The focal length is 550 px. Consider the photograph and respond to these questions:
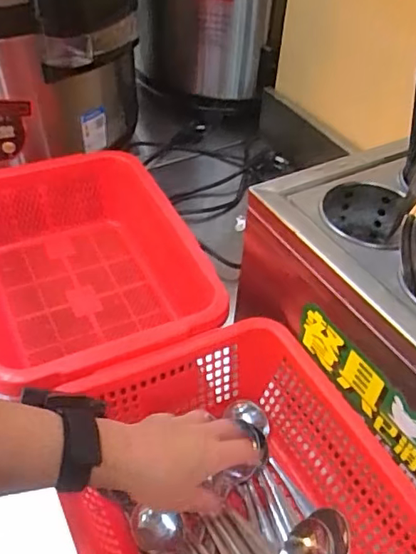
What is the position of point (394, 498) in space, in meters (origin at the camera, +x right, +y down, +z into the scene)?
(0.161, 0.193, 0.457)

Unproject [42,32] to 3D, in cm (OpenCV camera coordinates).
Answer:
(-19.2, -28.1, 67.4)

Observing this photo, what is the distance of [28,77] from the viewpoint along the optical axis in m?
0.75

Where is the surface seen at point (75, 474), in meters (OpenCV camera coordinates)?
(-0.096, 0.145, 0.391)

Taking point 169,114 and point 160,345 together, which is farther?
point 169,114

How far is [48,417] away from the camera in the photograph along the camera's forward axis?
0.39 meters

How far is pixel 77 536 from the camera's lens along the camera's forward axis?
0.39 m

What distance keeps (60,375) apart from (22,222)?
31.7 cm

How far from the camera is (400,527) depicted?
449 millimetres

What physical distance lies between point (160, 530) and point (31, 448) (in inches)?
6.55

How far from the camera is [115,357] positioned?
52.3cm

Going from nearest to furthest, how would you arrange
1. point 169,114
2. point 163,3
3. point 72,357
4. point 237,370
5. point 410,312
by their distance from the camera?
point 410,312 → point 72,357 → point 237,370 → point 163,3 → point 169,114

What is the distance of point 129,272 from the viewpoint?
742 mm

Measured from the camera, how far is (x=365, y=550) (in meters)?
0.49

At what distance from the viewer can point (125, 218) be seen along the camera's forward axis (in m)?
0.77

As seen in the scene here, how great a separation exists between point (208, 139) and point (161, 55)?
6.56 inches

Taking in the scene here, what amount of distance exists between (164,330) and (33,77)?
0.41 meters

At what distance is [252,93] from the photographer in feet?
3.26

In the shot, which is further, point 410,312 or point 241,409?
point 241,409

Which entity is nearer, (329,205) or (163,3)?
(329,205)

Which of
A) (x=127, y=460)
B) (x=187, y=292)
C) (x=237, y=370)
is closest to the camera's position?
(x=127, y=460)

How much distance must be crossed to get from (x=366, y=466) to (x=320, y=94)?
2.129 feet

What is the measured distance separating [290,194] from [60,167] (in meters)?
0.34
